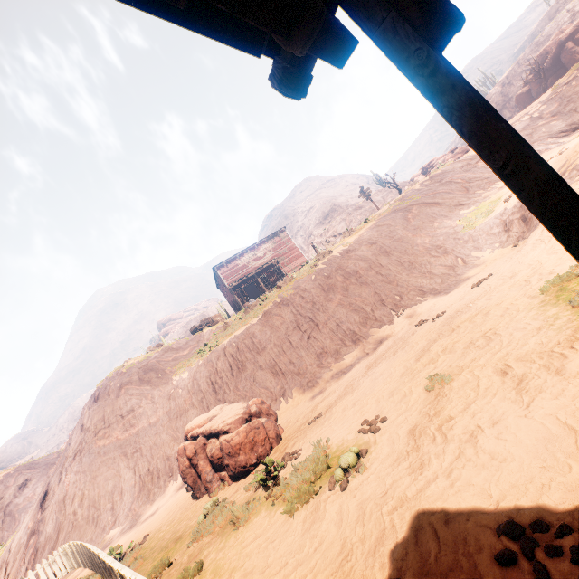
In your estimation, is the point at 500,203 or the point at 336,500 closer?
the point at 336,500

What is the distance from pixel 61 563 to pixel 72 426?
72811 mm

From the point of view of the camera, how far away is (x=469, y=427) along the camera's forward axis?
12.2ft

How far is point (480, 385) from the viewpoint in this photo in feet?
14.4

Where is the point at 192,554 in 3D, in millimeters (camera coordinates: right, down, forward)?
(-1908, 5192, 5680)

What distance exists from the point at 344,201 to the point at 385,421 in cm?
6141

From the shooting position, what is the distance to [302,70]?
5.73ft

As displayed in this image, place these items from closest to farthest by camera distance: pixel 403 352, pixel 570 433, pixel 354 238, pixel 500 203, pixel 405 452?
pixel 570 433 < pixel 405 452 < pixel 403 352 < pixel 500 203 < pixel 354 238

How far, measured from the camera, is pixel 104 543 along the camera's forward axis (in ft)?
39.6

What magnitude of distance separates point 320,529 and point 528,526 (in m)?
2.54

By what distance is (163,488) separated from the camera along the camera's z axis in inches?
515

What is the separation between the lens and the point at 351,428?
20.2 ft

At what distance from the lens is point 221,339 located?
19156 millimetres

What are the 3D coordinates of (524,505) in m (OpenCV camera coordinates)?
(1.95, 1.79, 2.40)

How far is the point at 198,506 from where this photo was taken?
8367mm

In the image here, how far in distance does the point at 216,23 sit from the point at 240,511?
697 cm

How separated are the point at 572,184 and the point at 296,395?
12.5 m

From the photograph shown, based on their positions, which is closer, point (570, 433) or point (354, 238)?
point (570, 433)

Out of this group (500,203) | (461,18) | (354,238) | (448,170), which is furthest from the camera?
(448,170)

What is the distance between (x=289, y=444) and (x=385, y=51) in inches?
335

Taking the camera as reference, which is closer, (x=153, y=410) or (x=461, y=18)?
(x=461, y=18)

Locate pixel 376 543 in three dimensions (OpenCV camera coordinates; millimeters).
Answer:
(924, 2686, 3064)

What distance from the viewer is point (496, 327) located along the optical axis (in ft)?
19.4
